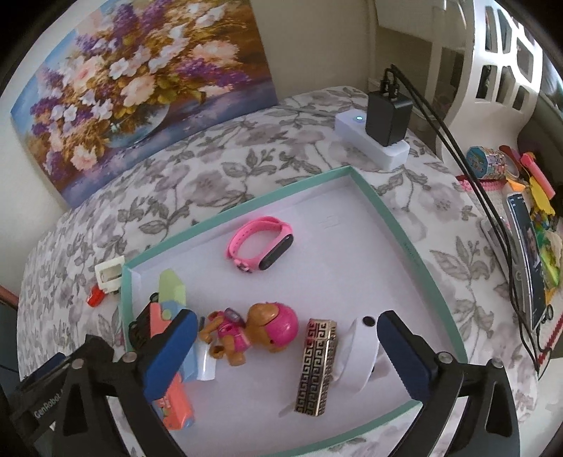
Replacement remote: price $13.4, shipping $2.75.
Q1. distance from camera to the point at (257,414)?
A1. Around 0.147 metres

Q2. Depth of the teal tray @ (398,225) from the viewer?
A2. Around 0.179 metres

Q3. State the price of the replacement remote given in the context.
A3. $13.4

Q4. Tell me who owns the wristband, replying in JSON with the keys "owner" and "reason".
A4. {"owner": null, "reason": "The photo can't show who owns the wristband."}

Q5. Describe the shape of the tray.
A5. Rectangular with rounded corners

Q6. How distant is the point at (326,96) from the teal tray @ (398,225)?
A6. Around 0.346 metres

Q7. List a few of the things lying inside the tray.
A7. Pink wristband, black remote control, plastic toys

